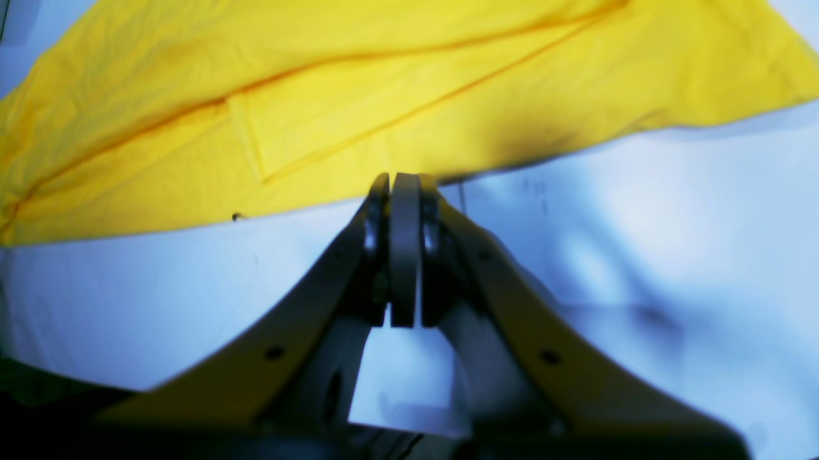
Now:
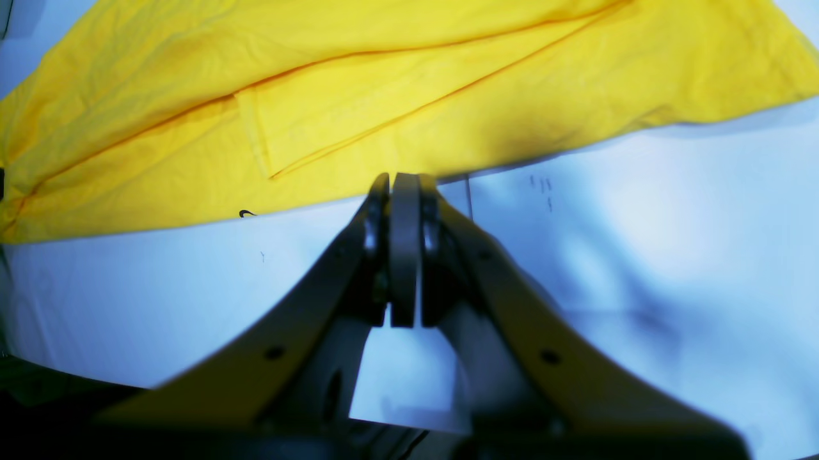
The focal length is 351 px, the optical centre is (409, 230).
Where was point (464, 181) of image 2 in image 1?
[458, 186]
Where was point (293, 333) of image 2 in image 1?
on the gripper
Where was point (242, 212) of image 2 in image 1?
[234, 215]
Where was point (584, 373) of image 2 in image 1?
on the gripper
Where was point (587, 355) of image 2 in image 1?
on the gripper
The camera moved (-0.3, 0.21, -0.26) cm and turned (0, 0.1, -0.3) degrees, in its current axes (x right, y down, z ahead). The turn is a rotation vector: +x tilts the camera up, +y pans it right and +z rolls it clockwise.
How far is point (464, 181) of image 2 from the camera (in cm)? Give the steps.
Match in image 1: (458, 186)
Lens distortion: small
With the camera's turn undone = (458, 186) rotated by (0, -0.1, 0.3) degrees = (458, 186)
Parallax in x = 458 − 464 = -6 px, too small to triangulate
Depth by eye ≈ 17.6 cm
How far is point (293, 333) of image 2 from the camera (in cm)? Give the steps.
Match in image 1: it moves with the camera, so can't triangulate
Depth by eye ≈ 6.2 cm
